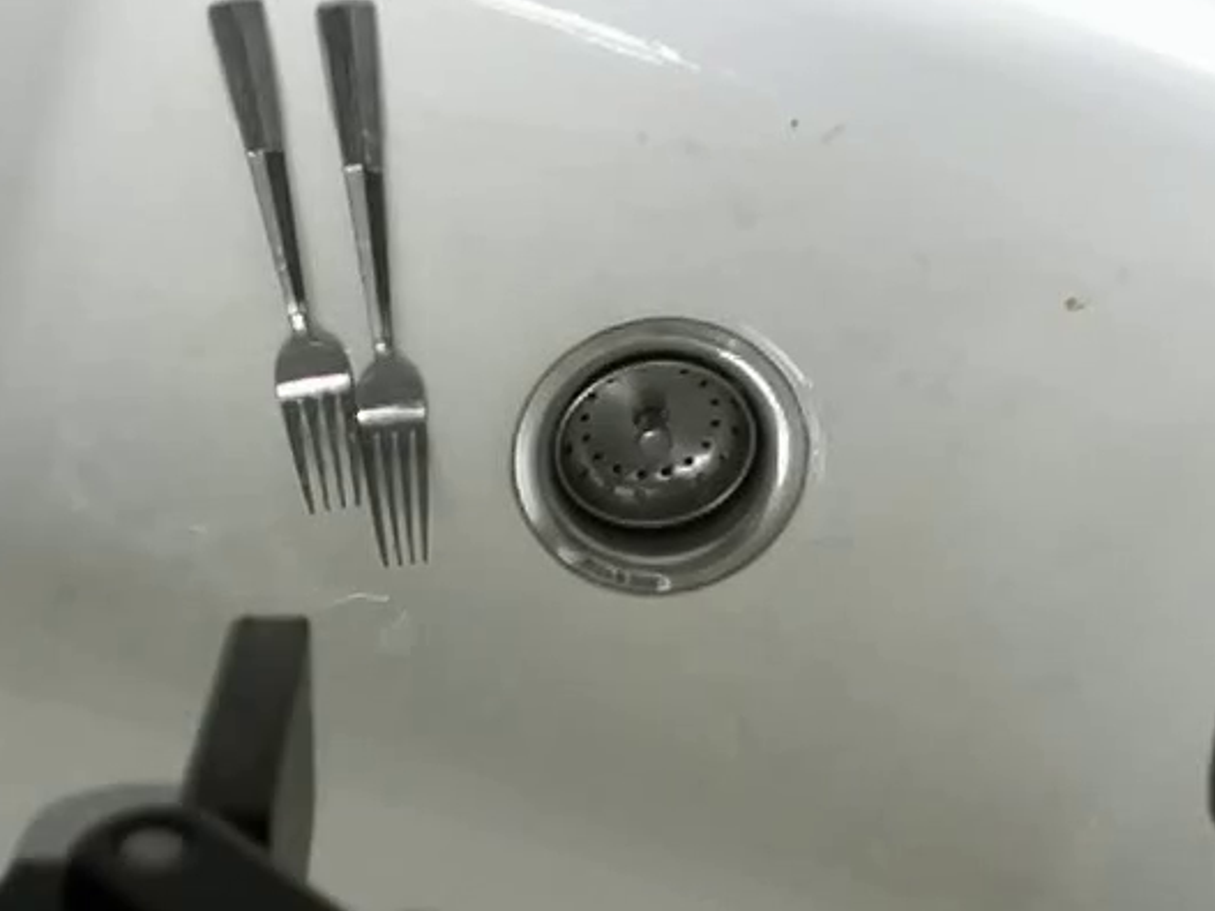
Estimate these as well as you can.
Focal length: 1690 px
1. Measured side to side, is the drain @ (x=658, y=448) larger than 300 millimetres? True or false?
false
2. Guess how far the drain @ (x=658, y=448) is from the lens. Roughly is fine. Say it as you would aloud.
six hundred fifty-seven millimetres
